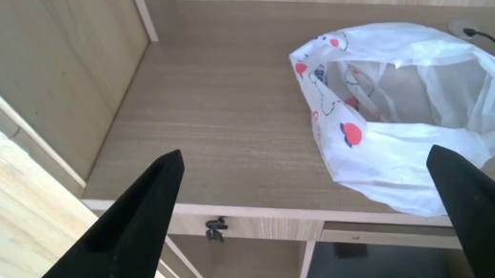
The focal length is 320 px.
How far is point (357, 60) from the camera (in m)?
0.508
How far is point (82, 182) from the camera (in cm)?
41.2
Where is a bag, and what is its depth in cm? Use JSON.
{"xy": [400, 99], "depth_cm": 49.3}
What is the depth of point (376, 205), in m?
0.390
